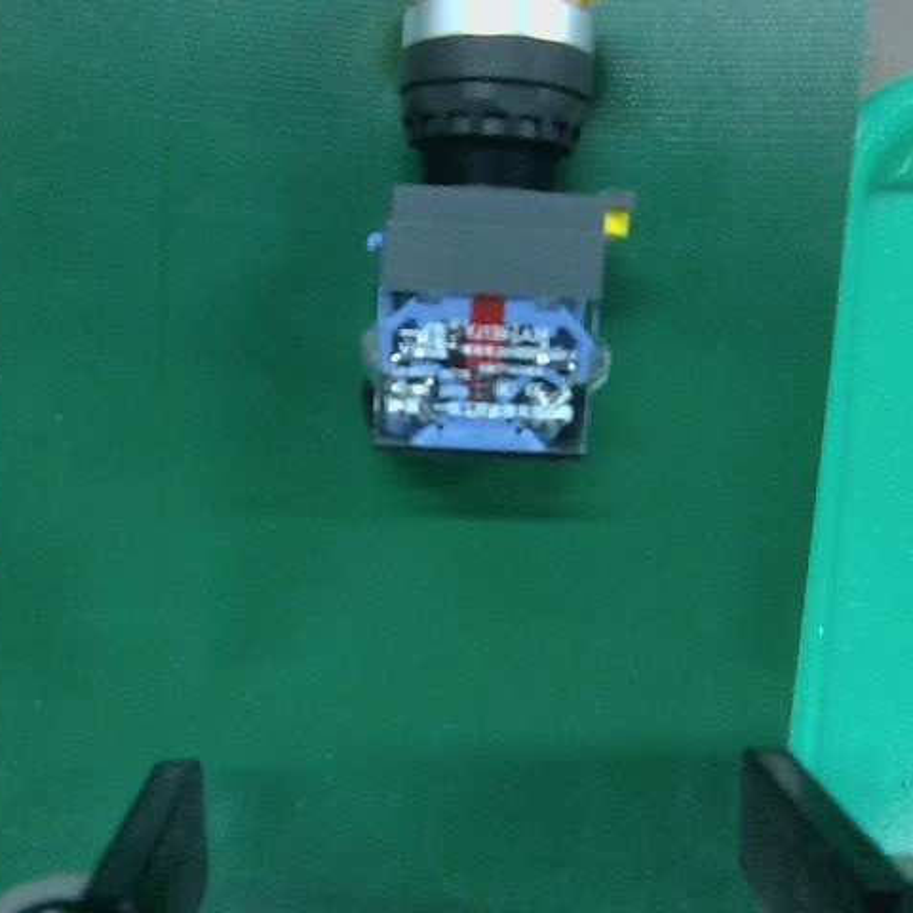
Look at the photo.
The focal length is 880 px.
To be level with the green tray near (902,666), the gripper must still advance 0.080 m.
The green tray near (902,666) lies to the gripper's right.
